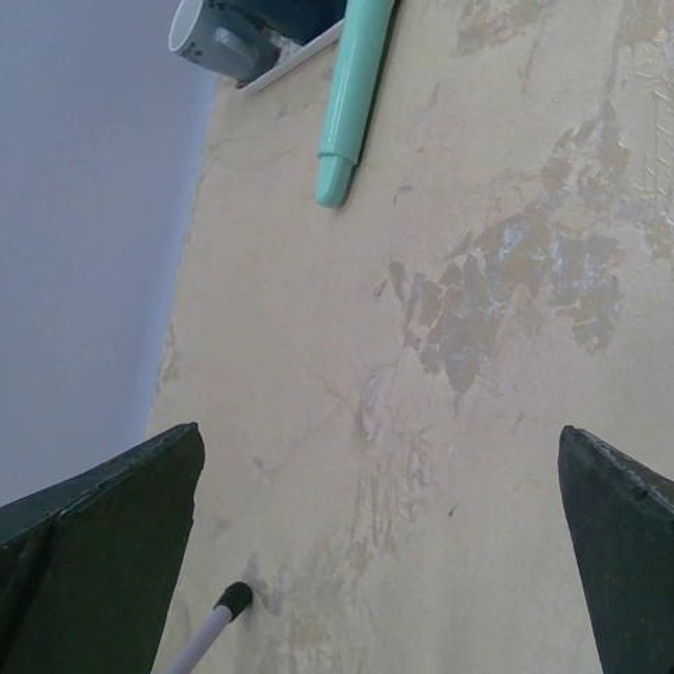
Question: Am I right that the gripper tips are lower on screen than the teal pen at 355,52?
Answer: Yes.

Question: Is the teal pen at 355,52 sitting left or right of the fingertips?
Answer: Left.

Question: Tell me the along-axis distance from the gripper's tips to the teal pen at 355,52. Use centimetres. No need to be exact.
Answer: 38 cm.

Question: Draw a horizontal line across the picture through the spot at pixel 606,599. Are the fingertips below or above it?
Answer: Above.

